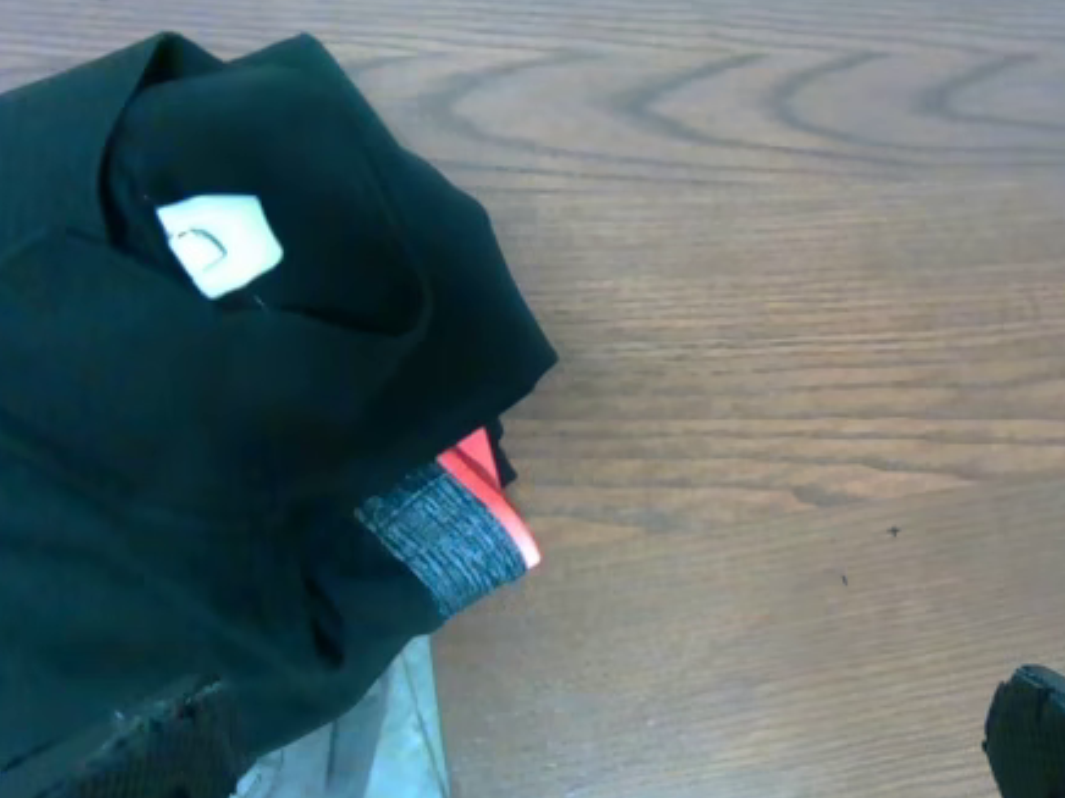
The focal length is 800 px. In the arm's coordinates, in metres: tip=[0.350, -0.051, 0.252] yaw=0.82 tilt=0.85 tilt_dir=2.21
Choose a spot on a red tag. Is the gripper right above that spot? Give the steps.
Red tag: at (484, 489)
Going straight down, the gripper lands at: (490, 731)
Error right in the picture ≈ -0.011 m
Error up in the picture ≈ 0.084 m
Picture right, in the arm's axes = (cos(yaw), sin(yaw)) = (cos(0.82), sin(0.82)) = (0.682, 0.731)
Picture up, in the arm's axes = (-sin(yaw), cos(yaw)) = (-0.731, 0.682)
Move = error right × picture right + error up × picture up = -0.011 × (0.682, 0.731) + 0.084 × (-0.731, 0.682) = (-0.069, 0.049) m
Goal = tip + move = (0.350, -0.051) + (-0.069, 0.049) = (0.281, -0.002) m
Length of the move = √((-0.069)² + 0.049²) = 0.085 m
Lined up (within 0.02 m)? 0.085 ≥ 0.02, so no
